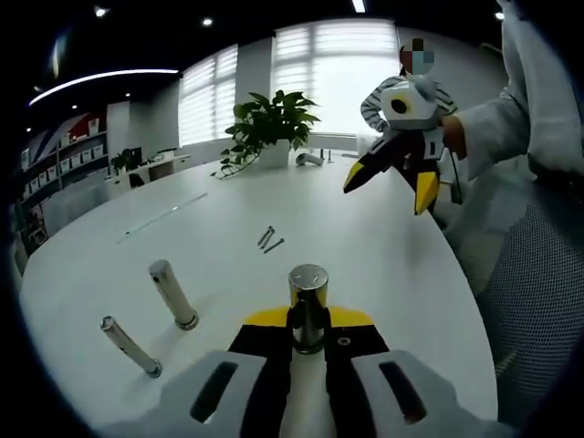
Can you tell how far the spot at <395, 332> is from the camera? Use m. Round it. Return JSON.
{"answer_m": 0.13}
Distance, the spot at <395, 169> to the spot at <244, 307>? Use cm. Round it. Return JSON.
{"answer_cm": 99}
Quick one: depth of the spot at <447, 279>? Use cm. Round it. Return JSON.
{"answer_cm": 18}
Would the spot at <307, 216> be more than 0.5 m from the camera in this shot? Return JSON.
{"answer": false}
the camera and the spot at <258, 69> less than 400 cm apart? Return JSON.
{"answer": true}
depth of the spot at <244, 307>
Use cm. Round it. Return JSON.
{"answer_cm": 16}
